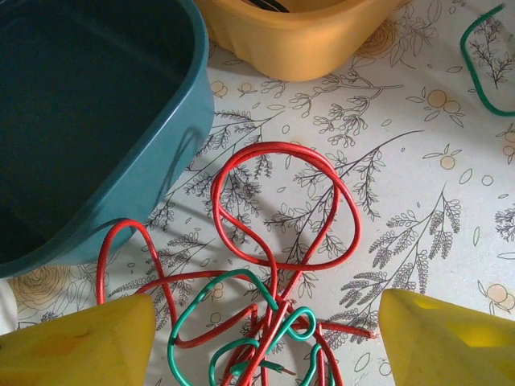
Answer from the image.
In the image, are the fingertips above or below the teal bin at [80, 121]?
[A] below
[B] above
[A] below
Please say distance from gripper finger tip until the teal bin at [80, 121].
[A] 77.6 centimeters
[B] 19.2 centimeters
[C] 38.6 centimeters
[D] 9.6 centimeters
[B] 19.2 centimeters
